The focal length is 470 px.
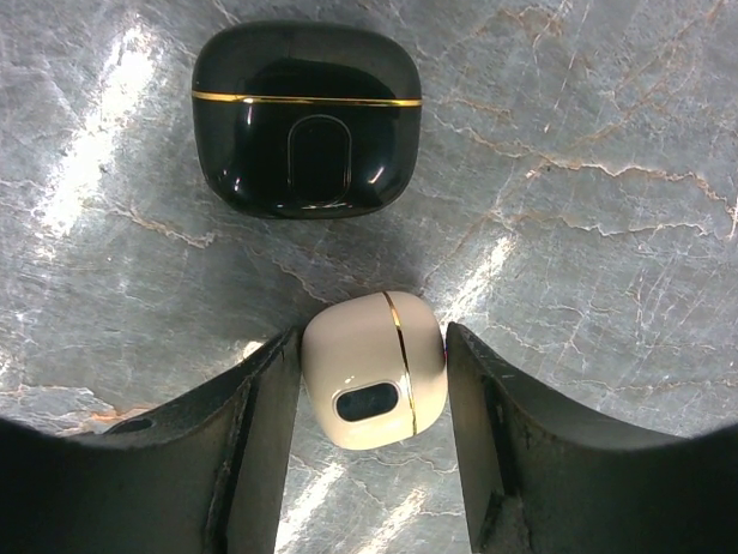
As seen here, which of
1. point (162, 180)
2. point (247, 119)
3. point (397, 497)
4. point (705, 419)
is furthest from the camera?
point (705, 419)

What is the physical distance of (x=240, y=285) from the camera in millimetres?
140

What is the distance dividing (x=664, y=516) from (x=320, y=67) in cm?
9.6

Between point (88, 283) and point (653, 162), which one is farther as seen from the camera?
point (653, 162)

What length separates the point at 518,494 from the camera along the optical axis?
7.4 centimetres

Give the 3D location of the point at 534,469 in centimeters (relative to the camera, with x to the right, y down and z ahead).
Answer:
(2.4, 2.8, 6.7)

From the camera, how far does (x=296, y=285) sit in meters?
0.145

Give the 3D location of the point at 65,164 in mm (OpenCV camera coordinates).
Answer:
(-74, -27, 115)

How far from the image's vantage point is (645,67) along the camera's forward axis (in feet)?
0.468

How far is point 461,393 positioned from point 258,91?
3.37 inches

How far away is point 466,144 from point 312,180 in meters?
0.055

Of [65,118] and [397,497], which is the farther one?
[397,497]

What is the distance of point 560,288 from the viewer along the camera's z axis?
0.566 ft

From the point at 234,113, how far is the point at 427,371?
87 millimetres

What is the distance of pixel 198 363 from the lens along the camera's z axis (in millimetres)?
147

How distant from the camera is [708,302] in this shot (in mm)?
198

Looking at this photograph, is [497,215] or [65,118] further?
[497,215]

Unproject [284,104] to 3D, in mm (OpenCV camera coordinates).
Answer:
(-18, -36, 100)

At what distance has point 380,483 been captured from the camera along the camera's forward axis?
19.3 cm

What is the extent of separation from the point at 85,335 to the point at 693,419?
27.1 cm

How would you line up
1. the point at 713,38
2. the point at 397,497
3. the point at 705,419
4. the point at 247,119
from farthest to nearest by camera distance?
the point at 705,419, the point at 397,497, the point at 713,38, the point at 247,119

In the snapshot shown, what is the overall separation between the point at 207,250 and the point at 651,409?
21.3 centimetres

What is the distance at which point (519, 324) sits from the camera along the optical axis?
17.5cm
